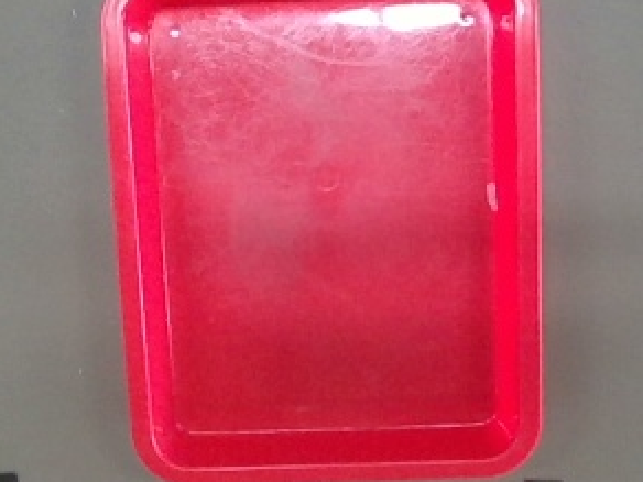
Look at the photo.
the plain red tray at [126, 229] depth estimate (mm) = 536
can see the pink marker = nope
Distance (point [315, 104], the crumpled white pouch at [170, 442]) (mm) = not in this picture
